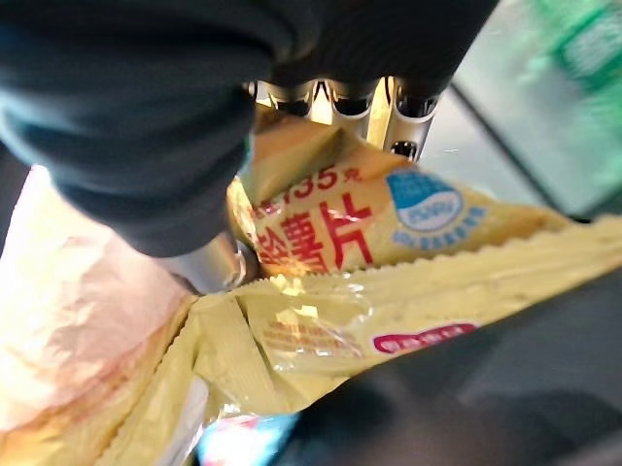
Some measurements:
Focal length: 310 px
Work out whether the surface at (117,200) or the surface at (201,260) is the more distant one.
The more distant is the surface at (201,260).

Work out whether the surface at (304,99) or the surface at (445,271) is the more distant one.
The more distant is the surface at (304,99).

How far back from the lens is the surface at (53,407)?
11.0cm or so.

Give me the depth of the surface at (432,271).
Roughly 9.3cm from the viewpoint.

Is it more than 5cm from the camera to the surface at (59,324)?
Yep

